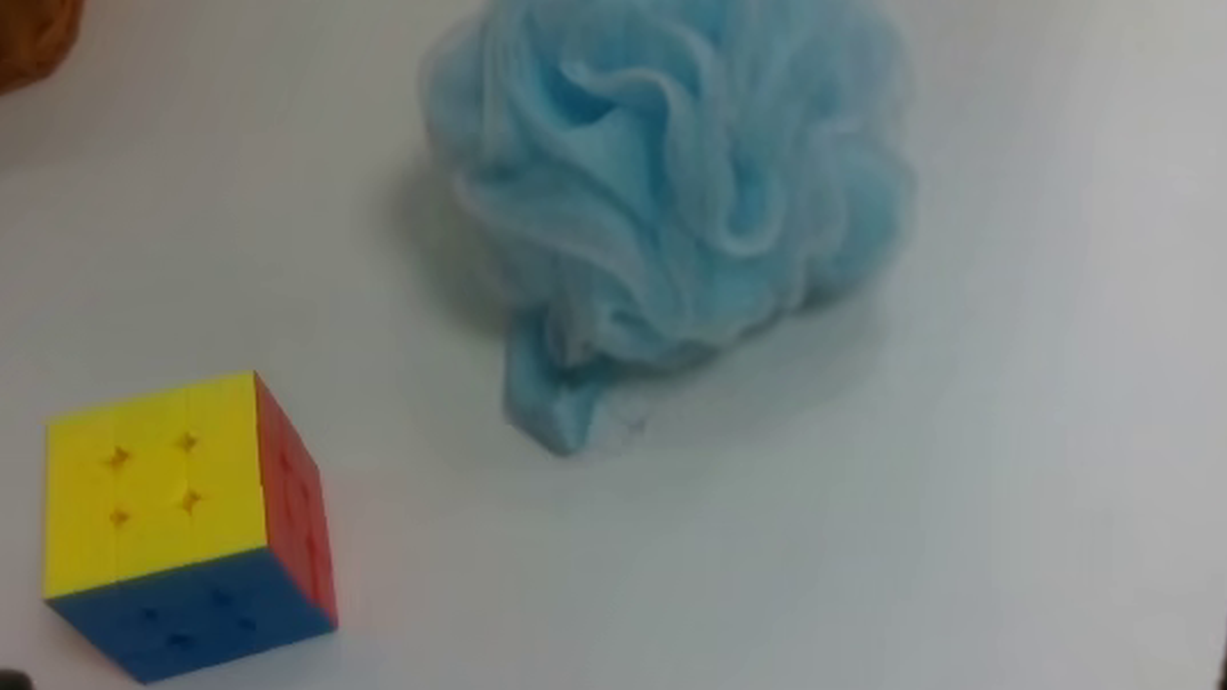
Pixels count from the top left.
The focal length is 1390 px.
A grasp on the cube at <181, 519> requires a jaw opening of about 67 mm.
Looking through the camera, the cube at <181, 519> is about 285 mm away.
